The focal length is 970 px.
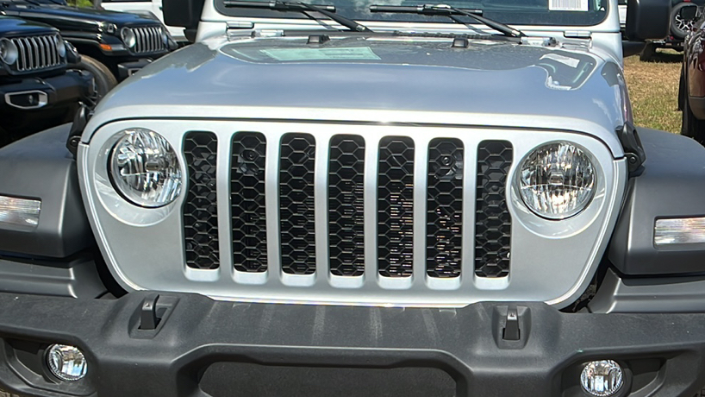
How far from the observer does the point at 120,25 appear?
1110cm

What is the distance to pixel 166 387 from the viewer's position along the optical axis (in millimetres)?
2259

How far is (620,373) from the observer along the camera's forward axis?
7.60 ft

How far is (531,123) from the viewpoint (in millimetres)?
2321

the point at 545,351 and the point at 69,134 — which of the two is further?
the point at 69,134

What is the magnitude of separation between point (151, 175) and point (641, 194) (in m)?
1.23

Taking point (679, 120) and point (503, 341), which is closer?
point (503, 341)

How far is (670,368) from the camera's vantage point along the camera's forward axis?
227 cm

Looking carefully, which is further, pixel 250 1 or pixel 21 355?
pixel 250 1

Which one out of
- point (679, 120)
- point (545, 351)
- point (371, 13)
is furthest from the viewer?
point (679, 120)

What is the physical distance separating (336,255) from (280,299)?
0.59ft

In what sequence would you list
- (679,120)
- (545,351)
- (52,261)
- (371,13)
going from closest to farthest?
1. (545,351)
2. (52,261)
3. (371,13)
4. (679,120)

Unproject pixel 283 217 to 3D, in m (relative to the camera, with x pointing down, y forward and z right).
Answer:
(0.05, 2.42, -0.17)

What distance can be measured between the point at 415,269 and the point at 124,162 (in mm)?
785

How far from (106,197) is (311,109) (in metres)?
0.58

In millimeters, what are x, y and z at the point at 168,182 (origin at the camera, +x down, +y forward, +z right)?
(-39, 2480, -455)

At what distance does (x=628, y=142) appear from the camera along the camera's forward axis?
2.42m

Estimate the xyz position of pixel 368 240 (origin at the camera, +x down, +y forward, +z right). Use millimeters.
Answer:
(102, 2381, 41)

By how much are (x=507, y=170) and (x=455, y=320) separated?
1.26ft

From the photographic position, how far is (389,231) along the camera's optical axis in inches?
94.3

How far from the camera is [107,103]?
259 cm

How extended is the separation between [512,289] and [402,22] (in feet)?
5.01

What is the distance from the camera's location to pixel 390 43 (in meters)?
3.31
